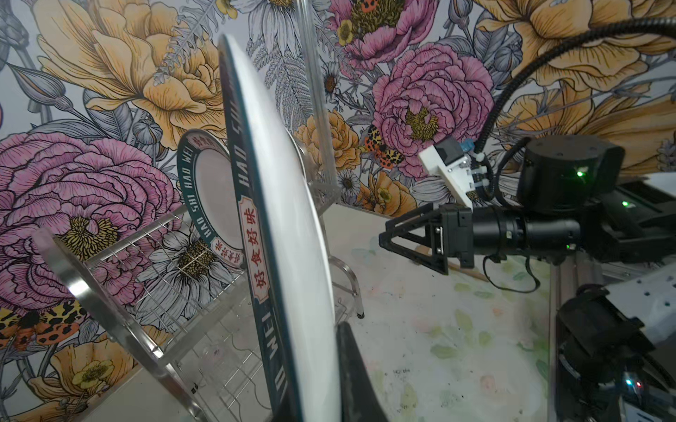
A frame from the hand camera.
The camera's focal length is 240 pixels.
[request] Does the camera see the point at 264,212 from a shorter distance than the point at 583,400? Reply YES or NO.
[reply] YES
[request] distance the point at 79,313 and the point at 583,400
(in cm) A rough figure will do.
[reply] 92 cm
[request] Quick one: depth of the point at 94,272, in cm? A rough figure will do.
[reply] 49 cm
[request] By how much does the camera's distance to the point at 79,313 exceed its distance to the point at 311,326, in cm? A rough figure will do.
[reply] 41 cm
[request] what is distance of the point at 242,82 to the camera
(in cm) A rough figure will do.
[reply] 7 cm
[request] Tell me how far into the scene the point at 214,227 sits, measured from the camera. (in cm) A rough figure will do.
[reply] 41 cm
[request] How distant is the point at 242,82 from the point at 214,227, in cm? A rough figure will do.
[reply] 38 cm
